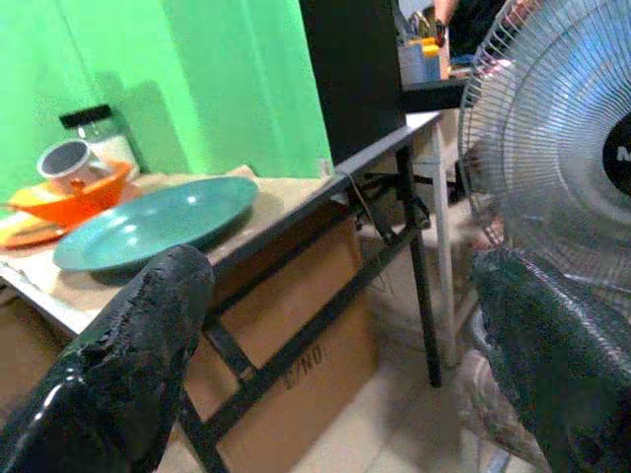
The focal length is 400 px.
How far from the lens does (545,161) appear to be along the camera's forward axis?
1.403 ft

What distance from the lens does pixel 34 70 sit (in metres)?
0.803

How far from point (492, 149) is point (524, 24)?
131 mm

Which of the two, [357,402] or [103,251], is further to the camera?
[357,402]

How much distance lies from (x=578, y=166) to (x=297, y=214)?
0.303 meters

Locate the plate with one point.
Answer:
(157, 223)

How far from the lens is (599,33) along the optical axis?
1.204 feet

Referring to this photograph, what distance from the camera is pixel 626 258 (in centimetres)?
42.4

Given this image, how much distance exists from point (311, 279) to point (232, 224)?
32.8cm

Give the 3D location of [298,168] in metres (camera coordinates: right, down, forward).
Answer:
(-0.024, -0.089, 0.564)

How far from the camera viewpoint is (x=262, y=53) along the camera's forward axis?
0.510 meters

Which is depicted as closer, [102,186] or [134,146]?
[102,186]

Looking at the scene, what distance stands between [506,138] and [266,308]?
0.448m

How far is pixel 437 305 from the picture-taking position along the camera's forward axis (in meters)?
0.976

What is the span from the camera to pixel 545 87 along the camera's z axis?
40.7cm

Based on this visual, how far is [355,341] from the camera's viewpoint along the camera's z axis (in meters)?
0.979

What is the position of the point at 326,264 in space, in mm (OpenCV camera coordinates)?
(23, 64, 804)

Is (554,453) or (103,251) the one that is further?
(103,251)
